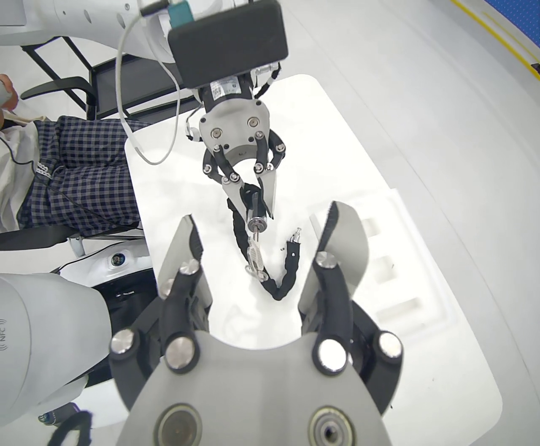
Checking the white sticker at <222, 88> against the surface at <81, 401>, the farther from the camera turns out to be the surface at <81, 401>.
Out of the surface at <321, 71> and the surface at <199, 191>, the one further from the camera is the surface at <321, 71>.
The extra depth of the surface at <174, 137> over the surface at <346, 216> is 16.7 inches.
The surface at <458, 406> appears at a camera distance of 13.9 inches.
